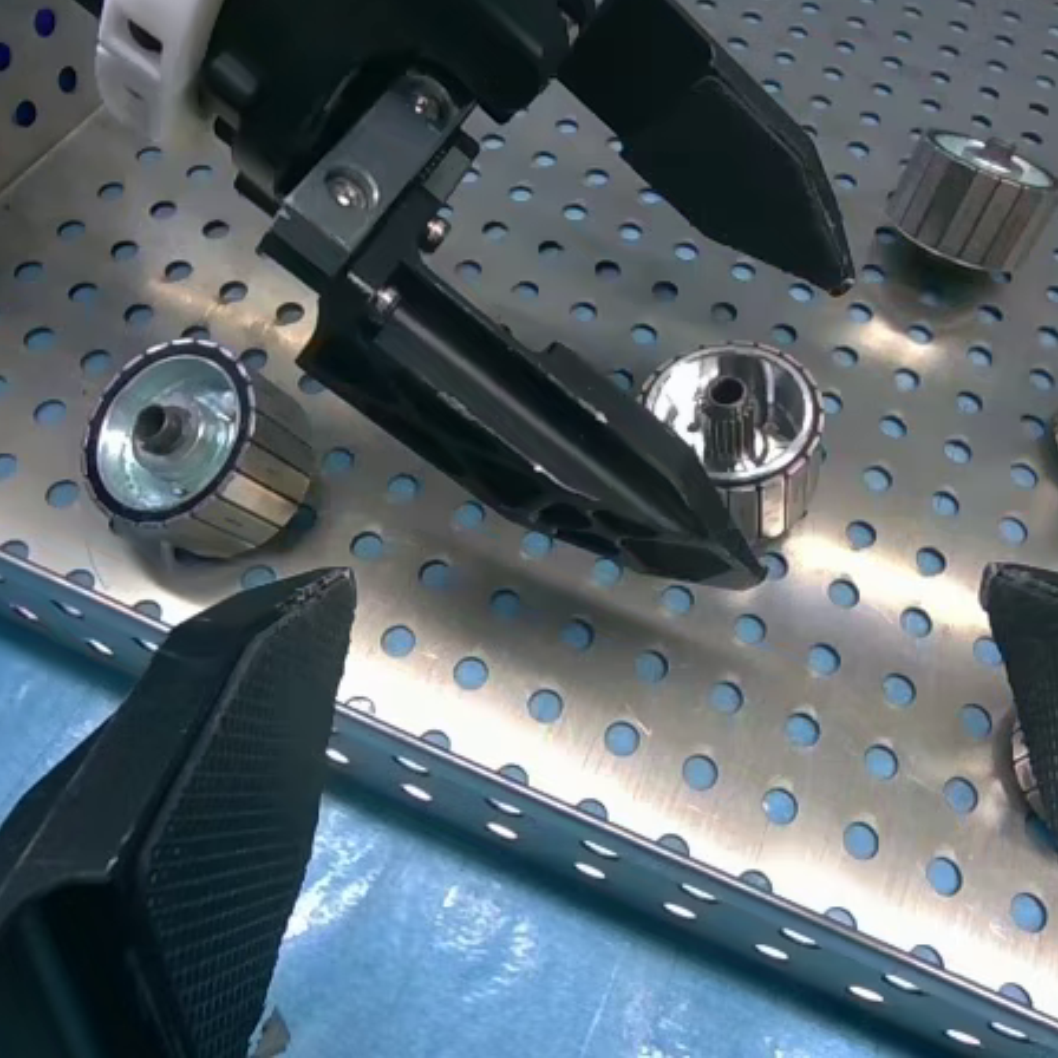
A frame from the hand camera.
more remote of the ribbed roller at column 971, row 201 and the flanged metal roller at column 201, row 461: the ribbed roller
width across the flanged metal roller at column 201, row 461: 4 cm
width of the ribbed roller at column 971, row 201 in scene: 4 cm
